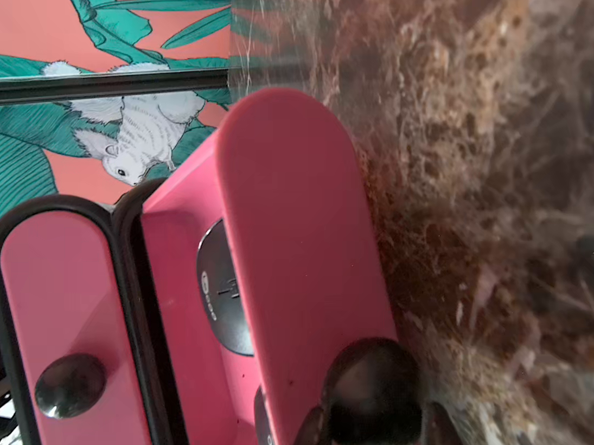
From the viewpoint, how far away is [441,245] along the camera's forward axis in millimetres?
109

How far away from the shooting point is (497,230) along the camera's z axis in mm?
82

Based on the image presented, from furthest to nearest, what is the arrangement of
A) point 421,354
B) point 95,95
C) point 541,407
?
1. point 95,95
2. point 421,354
3. point 541,407

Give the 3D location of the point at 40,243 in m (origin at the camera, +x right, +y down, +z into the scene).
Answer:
(-0.136, 0.010, 0.233)

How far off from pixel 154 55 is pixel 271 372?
714mm

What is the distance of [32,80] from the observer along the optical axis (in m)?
0.752

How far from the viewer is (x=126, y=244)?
0.793 feet

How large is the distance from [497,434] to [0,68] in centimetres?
85.7

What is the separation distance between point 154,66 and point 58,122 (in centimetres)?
20.1

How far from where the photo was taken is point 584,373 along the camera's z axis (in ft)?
0.211

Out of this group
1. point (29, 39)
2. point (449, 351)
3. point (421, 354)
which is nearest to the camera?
point (449, 351)

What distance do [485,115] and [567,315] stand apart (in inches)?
1.76

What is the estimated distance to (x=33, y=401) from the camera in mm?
236

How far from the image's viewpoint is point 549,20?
0.057 metres

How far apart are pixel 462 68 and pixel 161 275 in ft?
0.724

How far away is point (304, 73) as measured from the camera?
0.224 meters

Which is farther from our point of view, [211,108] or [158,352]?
[211,108]

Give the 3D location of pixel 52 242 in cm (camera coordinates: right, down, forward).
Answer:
(-13.0, 0.9, 23.4)

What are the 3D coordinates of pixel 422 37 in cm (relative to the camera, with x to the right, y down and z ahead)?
(3.6, -4.9, 9.6)

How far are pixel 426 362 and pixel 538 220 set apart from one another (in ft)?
0.273

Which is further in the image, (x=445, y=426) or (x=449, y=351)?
(x=449, y=351)

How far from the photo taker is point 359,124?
0.154 m

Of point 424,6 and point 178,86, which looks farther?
point 178,86
